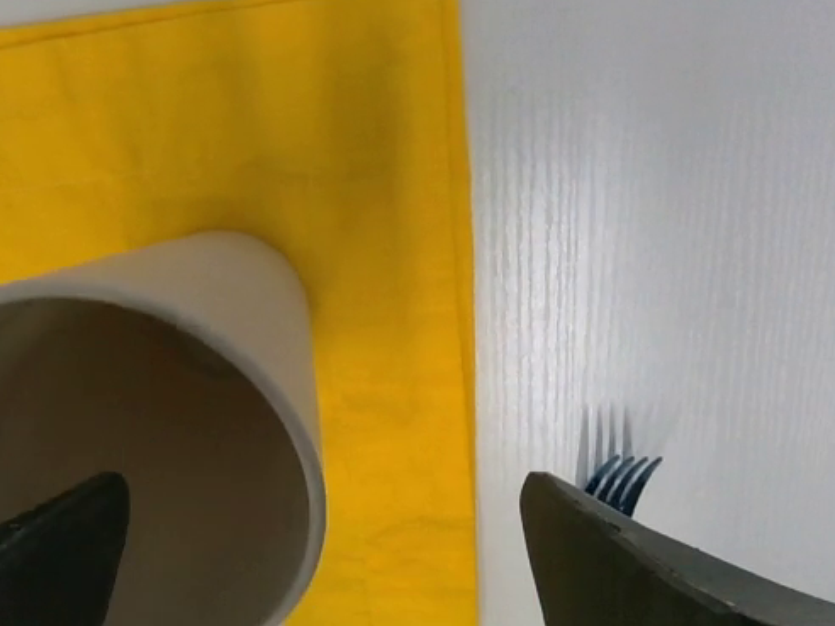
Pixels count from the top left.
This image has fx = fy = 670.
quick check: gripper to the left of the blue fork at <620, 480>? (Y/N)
Y.
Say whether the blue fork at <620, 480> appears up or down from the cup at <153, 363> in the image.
down
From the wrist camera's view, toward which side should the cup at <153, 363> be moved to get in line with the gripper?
right
